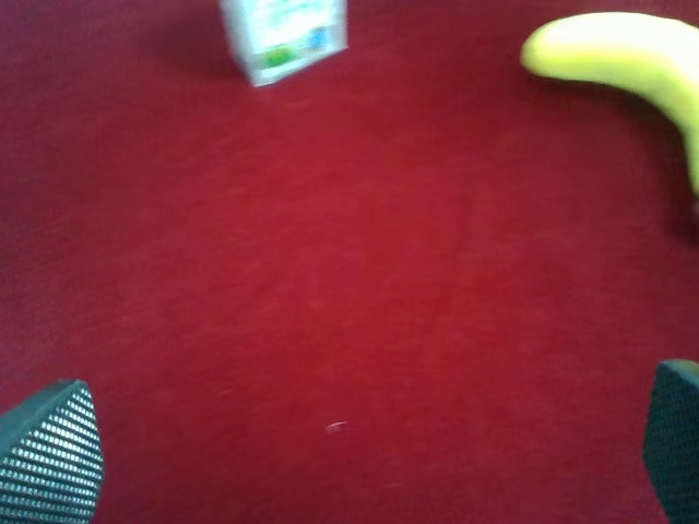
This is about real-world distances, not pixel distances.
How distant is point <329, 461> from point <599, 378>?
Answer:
Approx. 0.155 m
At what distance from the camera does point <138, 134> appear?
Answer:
Approx. 0.453 m
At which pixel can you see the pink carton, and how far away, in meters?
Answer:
No pink carton visible
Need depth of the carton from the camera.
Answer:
Approx. 0.449 m
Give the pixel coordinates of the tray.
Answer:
Not in frame
